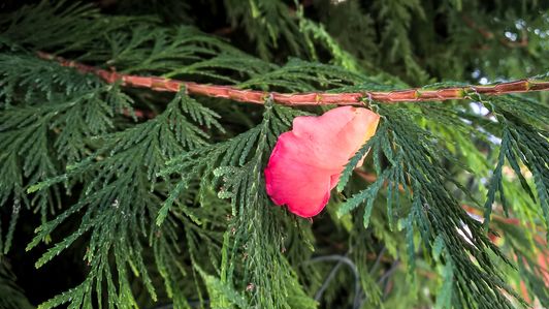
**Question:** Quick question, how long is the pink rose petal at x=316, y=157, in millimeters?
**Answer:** Roughly 48 mm.

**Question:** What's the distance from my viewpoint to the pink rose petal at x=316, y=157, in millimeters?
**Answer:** Roughly 304 mm.

